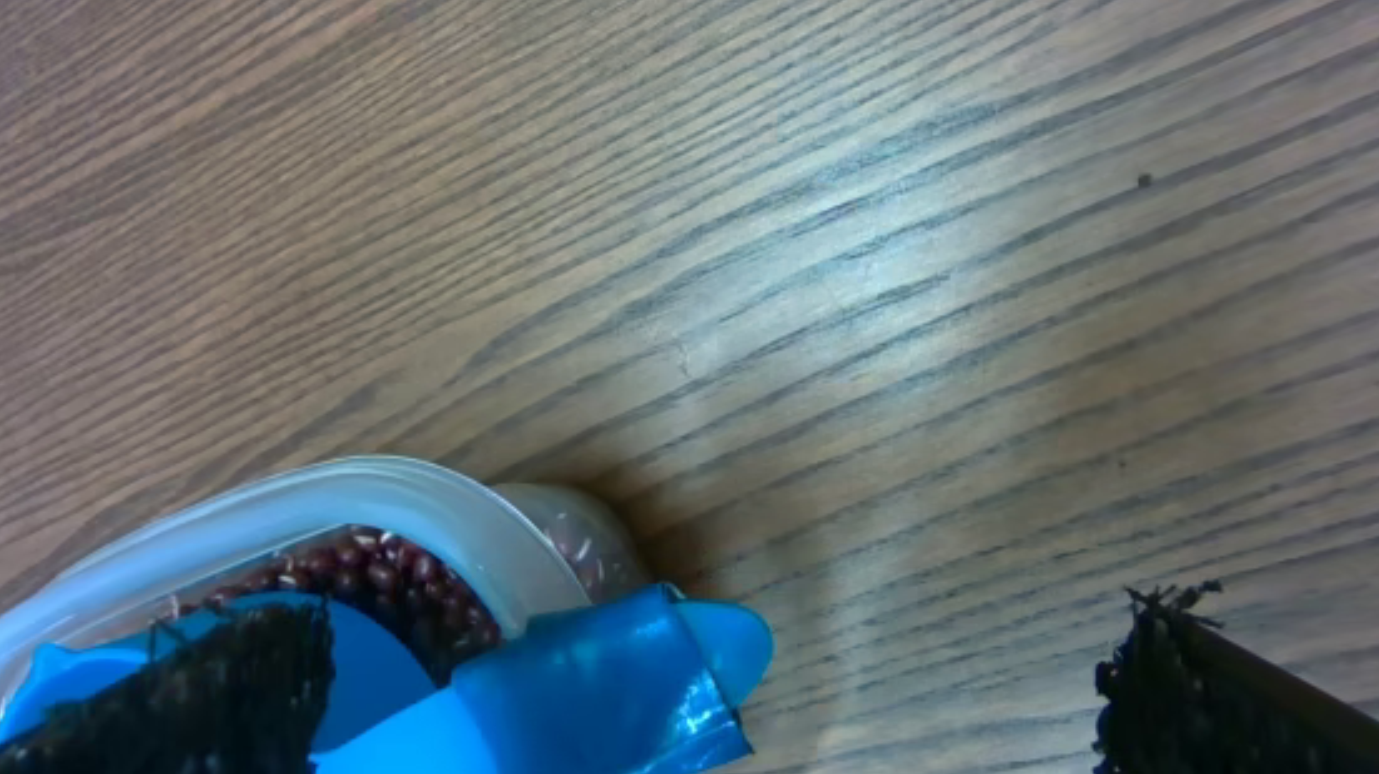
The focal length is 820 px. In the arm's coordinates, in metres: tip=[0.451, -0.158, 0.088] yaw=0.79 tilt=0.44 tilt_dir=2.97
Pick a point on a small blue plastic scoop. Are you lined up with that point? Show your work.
Small blue plastic scoop: at (590, 712)
Spot straight below the gripper: (761, 597)
Error right in the image ≈ -0.023 m
Error up in the image ≈ -0.018 m
Image right, in the arm's axes = (cos(yaw), sin(yaw)) = (cos(0.79), sin(0.79)) = (0.704, 0.710)
Image up, in the arm's axes = (-sin(yaw), cos(yaw)) = (-0.710, 0.704)
Move = error right × image right + error up × image up = -0.023 × (0.704, 0.710) + (-0.018) × (-0.710, 0.704) = (-0.003, -0.029) m
New position = tip + move = (0.451, -0.158) + (-0.003, -0.029) = (0.448, -0.187) m
Length of the move = √((-0.003)² + (-0.029)²) = 0.029 m
Lined up (within 0.02 m)? 0.029 ≥ 0.02, so no
